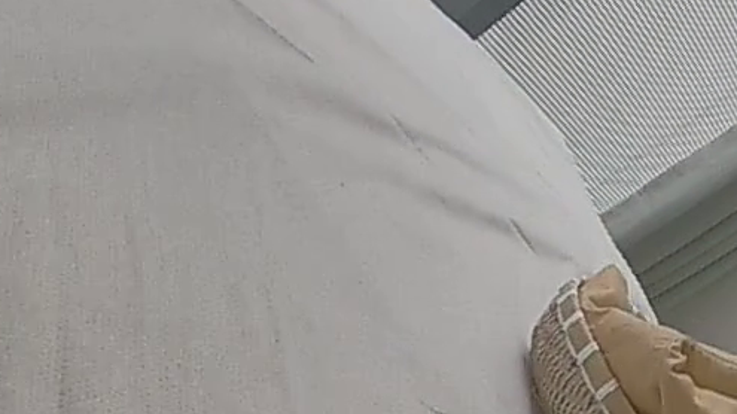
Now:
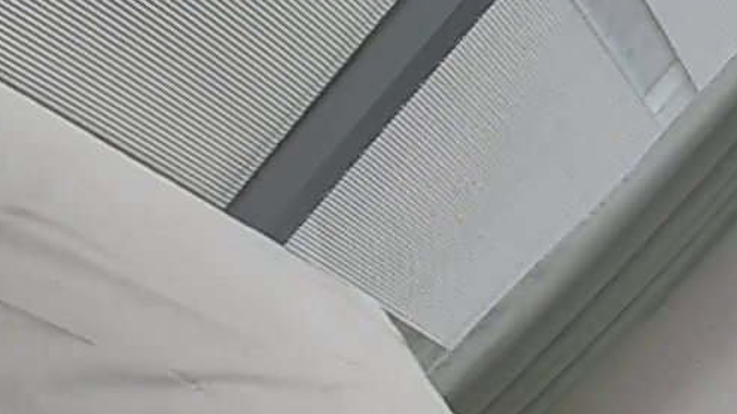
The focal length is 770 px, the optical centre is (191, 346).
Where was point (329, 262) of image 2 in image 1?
[518, 74]
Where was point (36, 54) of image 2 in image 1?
out of view
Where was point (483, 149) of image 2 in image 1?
out of view
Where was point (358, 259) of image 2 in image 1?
[549, 77]
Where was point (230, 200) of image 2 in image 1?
out of view
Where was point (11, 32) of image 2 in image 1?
out of view
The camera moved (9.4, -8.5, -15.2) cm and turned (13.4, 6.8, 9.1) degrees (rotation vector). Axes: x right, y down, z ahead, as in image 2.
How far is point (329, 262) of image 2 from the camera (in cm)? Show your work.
Same point in image 1: (518, 74)
Lens distortion: too large to triangulate
Depth by eye ≈ 175.2 cm
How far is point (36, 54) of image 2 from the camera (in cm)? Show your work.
Same point in image 1: out of view, so can't triangulate
Depth by eye ≈ 134.8 cm
